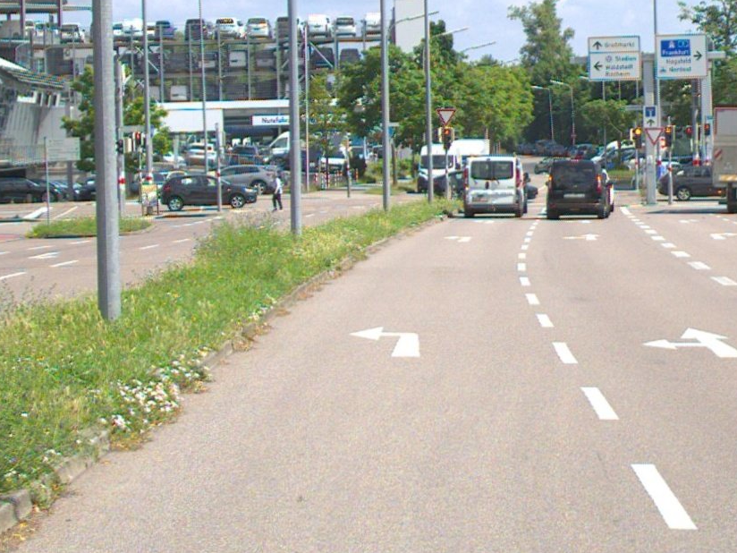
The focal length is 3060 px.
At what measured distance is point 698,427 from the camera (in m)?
19.2

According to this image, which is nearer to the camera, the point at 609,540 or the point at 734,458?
the point at 609,540

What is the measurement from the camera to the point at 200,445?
17586mm

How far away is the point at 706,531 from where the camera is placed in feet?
44.1

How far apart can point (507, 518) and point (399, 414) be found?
5.94m

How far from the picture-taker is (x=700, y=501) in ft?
48.4

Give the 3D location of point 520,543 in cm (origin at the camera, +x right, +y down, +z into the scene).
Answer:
(64, 113, 1303)

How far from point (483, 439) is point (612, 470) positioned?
1.89 metres

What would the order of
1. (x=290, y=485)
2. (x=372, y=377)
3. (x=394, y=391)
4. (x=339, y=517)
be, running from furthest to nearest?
1. (x=372, y=377)
2. (x=394, y=391)
3. (x=290, y=485)
4. (x=339, y=517)

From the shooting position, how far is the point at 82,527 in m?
13.5

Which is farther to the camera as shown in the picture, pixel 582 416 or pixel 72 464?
pixel 582 416

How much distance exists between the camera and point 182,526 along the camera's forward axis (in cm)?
1363

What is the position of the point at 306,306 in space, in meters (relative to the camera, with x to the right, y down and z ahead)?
(-0.69, 0.33, 33.80)

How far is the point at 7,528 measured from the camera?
41.3 feet

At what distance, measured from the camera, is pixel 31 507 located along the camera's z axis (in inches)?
520

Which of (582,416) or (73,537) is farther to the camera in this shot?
(582,416)

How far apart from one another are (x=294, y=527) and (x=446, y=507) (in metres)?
1.19

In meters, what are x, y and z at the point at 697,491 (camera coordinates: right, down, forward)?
(1.64, 1.07, 15.29)

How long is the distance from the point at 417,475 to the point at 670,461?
167cm

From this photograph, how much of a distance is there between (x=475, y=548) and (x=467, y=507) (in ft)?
5.45

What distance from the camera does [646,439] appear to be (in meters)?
18.1

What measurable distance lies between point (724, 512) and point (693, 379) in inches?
384

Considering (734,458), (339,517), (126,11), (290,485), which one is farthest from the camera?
(126,11)
